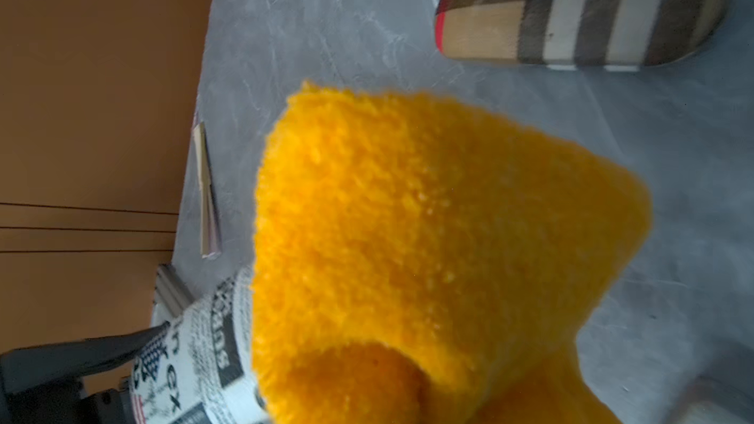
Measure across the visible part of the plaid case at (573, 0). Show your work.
Actual size ≈ 15.6 cm
Edge pixels: (440, 0), (728, 0)
Size in pixels = 728 - 440 = 288 px
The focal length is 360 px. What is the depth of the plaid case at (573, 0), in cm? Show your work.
Distance = focal length · actual size / size in pixels = 360 · 15.6 / 288 = 19.5 cm
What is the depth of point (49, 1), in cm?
48.6
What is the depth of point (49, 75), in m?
0.511
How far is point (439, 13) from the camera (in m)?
0.258
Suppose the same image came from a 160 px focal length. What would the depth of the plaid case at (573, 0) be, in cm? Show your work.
Distance = focal length · actual size / size in pixels = 160 · 15.6 / 288 = 8.7 cm
